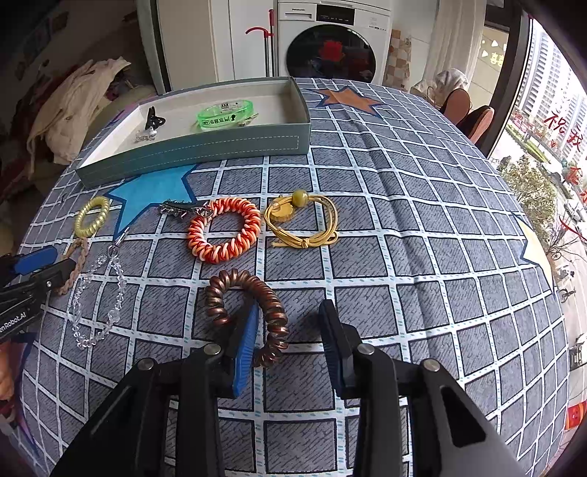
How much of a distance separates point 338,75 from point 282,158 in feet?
3.922

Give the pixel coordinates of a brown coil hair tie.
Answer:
(273, 311)

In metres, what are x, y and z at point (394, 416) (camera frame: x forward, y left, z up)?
(0.042, -0.028, -0.043)

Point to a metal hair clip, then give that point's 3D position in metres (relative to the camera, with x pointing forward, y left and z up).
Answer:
(179, 210), at (0.165, 0.087, 0.033)

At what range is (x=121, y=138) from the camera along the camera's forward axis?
261 millimetres

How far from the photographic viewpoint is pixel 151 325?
0.121m

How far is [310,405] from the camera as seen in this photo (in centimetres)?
9.9

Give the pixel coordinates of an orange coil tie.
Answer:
(224, 229)

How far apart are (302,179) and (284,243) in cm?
7.0

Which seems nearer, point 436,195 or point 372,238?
point 372,238

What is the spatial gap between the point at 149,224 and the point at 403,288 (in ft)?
0.671

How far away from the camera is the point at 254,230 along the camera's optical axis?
5.94 inches

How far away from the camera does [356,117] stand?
0.901 ft

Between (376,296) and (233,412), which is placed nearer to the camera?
(233,412)

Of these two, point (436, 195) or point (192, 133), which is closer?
point (436, 195)

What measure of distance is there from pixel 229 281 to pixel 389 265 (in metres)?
0.106

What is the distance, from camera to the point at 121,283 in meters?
0.133

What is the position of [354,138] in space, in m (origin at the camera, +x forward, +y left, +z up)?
(0.238, -0.081, 0.135)

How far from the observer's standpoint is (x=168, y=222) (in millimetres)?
167

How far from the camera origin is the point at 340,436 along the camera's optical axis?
88 millimetres

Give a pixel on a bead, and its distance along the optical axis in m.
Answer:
[299, 198], 0.167 m
